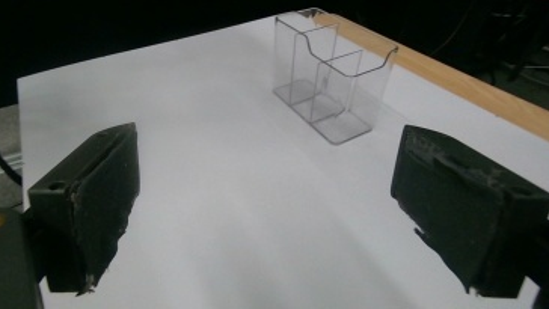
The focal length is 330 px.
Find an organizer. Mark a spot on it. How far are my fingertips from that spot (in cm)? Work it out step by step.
Where the fingertips would meet: at (259, 147), depth ≈ 11.2 cm
Organizer: at (314, 71), depth ≈ 34.0 cm
Ahead = object depth − fingertip depth = 34.0 − 11.2 = 22.8 cm
Right of the fingertips ≈ 7.5 cm
Down from the fingertips ≈ -6.5 cm
Straight-line distance = √(ahead² + right² + down²) = √(22.8² + 7.5² + (-6.5)²) = 24.9 cm
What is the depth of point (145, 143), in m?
0.37
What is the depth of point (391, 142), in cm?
35.5
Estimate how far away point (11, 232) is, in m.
0.06
